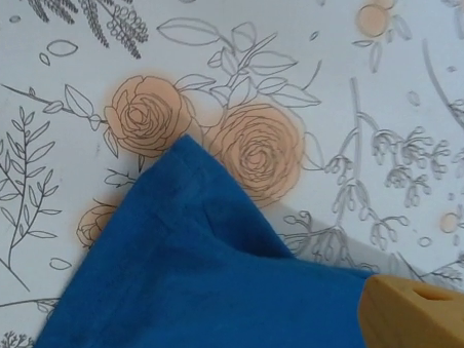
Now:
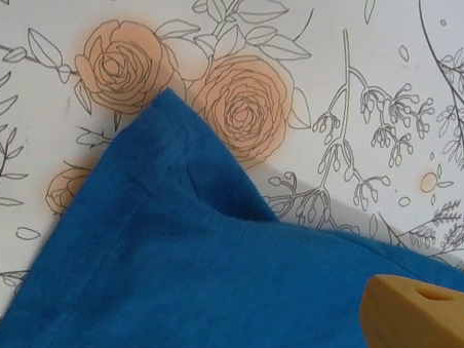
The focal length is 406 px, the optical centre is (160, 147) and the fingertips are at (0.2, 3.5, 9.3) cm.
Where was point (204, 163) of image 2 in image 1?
[220, 201]
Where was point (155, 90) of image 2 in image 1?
[175, 136]
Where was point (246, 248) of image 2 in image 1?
[262, 284]
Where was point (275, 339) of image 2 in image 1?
out of view
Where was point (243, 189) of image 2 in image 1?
[258, 227]
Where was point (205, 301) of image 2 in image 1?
[223, 333]
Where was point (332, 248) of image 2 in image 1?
[346, 285]
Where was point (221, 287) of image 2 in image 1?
[239, 322]
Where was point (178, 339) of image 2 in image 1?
out of view
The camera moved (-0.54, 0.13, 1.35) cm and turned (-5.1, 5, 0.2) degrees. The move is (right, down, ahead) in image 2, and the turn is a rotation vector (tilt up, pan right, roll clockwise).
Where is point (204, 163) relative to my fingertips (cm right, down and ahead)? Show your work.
In image 1: (220, 201)
Lens distortion: small
With the camera's turn undone = (220, 201) rotated by (5.1, -5, -0.2) degrees = (184, 164)
Disparity in x = 184 - 204 = -20 px
Pixels from centre = 184 - 160 = 24 px
Depth = (focal length * move right - pixels from centre * move ahead) / disparity = (406 * (-0.54) - 24 * 1.35) / (-20) = (-219.24 - 32.4) / (-20) = -251.64 / (-20) = 12.6 cm
Right of the camera = (x - centre x) * depth / focal length = (204 - 160) * 12.6 / 406 = 1.4 cm
Down from the camera = (y - centre y) * depth / focal length = (163 - 147) * 12.6 / 406 = 0.5 cm
Offset = (right, down, depth) - fingertips = (1.4, 0.5, 12.6) - (0.2, 3.5, 9.3) = (1.2, -3.0, 3.3) cm
Would closing now pinch that exact spot? no
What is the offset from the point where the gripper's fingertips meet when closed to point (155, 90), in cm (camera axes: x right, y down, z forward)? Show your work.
In image 1: (175, 136)
Lens distortion: small
With the camera's turn undone = (175, 136) rotated by (5.1, -5, -0.2) degrees = (139, 100)
Disparity in x = 139 - 155 = -16 px
Pixels from centre = 139 - 160 = -21 px
Depth = (focal length * move right - pixels from centre * move ahead) / disparity = (406 * (-0.54) - (-21) * 1.35) / (-16) = (-219.24 - (-28.35)) / (-16) = -190.89 / (-16) = 11.9 cm
Right of the camera = (x - centre x) * depth / focal length = (155 - 160) * 11.9 / 406 = -0.1 cm
Down from the camera = (y - centre y) * depth / focal length = (90 - 147) * 11.9 / 406 = -1.7 cm
Offset = (right, down, depth) - fingertips = (-0.1, -1.7, 11.9) - (0.2, 3.5, 9.3) = (-0.3, -5.2, 2.6) cm
Would closing now pinch that exact spot? no
